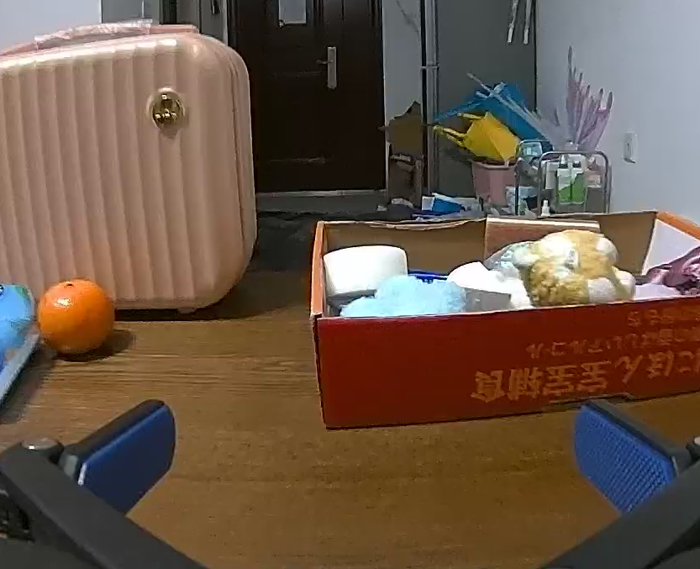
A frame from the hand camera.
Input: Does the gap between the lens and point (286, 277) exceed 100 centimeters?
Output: no
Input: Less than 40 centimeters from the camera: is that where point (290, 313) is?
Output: no
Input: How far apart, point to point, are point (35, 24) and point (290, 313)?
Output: 264.0 centimeters
